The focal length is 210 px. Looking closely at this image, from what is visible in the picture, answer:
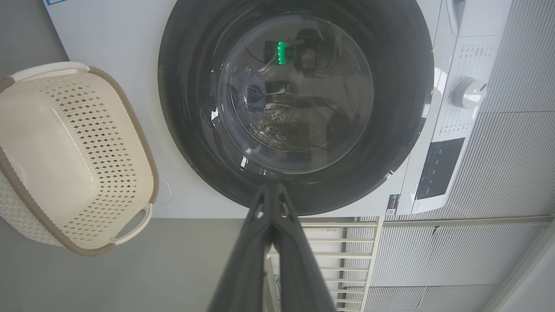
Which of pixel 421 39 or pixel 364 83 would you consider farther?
pixel 364 83

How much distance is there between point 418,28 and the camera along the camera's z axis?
30.1 cm

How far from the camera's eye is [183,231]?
0.821 meters

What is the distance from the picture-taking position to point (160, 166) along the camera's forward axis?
50.7 centimetres

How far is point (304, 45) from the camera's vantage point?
0.374 m

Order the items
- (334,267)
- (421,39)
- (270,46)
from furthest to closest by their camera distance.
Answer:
(334,267) > (270,46) > (421,39)

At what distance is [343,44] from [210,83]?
247 mm

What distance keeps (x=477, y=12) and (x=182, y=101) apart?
52.8cm

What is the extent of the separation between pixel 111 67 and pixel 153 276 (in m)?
0.596

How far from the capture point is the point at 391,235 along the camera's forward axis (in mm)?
1745

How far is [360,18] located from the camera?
1.049 feet

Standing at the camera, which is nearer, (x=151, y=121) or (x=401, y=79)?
(x=401, y=79)

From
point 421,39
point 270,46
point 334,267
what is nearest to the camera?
point 421,39

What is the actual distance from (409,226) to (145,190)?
1853 mm

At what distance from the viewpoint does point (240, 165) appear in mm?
461

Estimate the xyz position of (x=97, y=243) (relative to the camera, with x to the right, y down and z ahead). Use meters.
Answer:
(-0.313, 0.131, 0.351)

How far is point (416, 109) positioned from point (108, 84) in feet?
1.808

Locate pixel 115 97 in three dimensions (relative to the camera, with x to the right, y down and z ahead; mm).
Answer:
(-315, -135, 395)

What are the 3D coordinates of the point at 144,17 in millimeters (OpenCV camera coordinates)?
(-233, -260, 351)

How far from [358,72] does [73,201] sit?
0.626 meters

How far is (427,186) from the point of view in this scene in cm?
50.0

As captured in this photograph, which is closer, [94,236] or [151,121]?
[94,236]

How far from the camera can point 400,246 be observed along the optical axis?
1801mm
